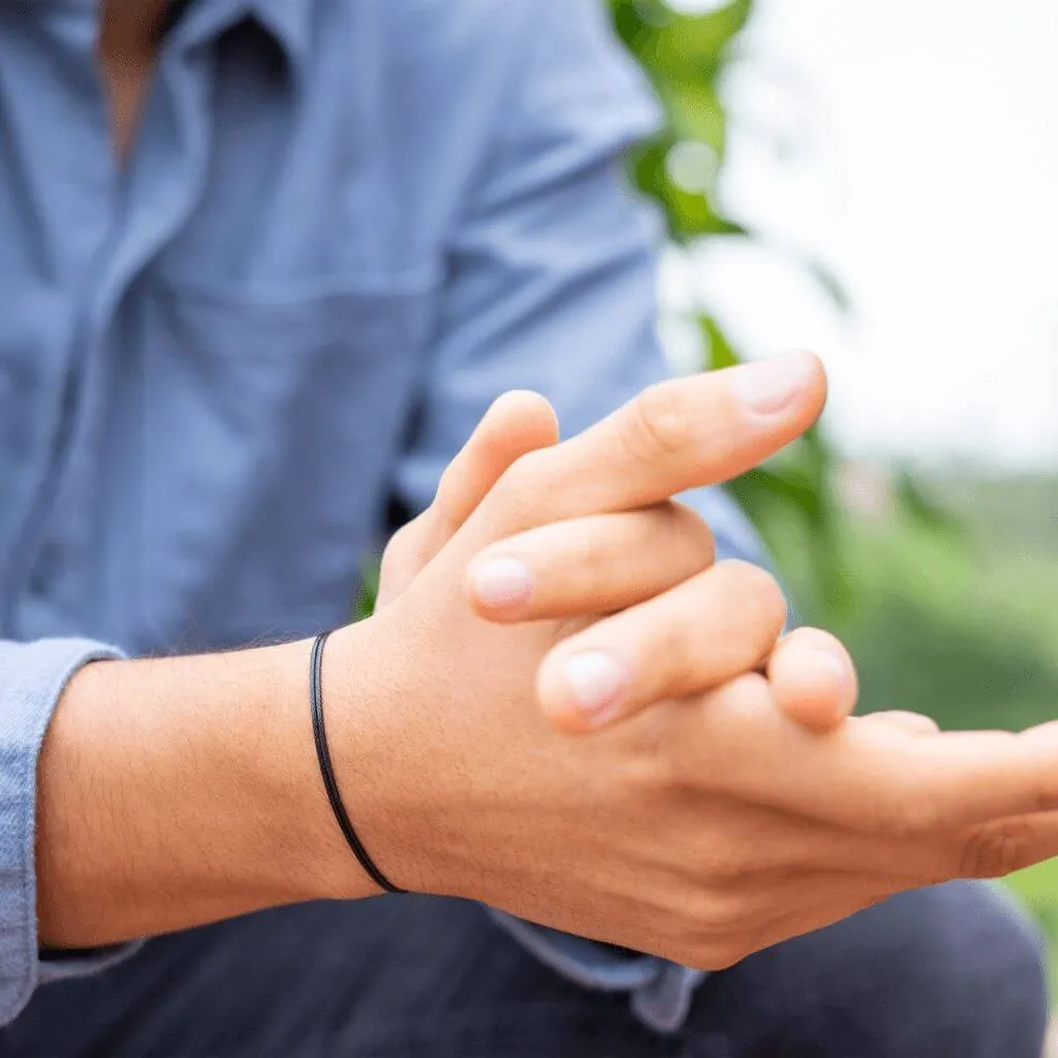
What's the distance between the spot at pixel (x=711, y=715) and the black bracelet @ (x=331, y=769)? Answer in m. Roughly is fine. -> 0.09 m
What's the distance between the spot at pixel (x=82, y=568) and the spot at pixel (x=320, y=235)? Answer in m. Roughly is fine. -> 0.14 m
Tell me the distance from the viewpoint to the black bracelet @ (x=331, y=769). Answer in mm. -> 440 mm
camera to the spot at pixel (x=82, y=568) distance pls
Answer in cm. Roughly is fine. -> 61 cm
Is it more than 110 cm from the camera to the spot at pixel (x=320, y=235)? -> No
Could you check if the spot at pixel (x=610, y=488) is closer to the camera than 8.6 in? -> No
